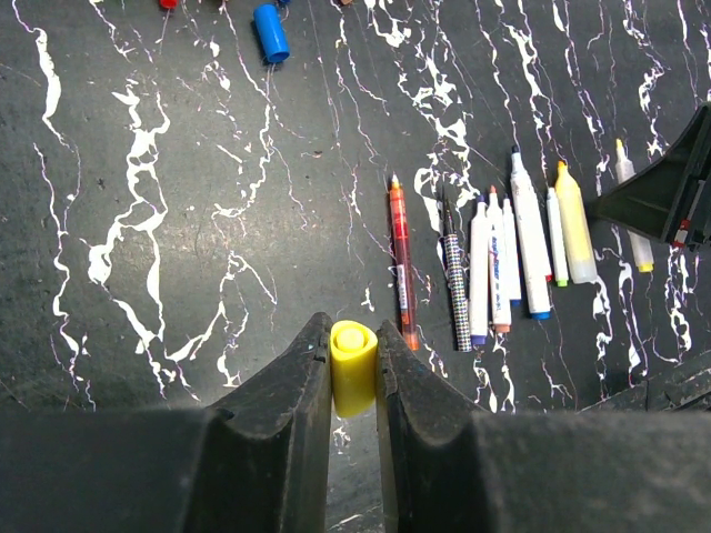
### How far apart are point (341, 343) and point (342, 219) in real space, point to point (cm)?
20.3 centimetres

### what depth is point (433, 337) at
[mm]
339 millimetres

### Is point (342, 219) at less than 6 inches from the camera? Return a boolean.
false

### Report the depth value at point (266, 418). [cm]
7.4 centimetres

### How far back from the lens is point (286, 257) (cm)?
30.0 centimetres

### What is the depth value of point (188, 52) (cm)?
28.9 centimetres

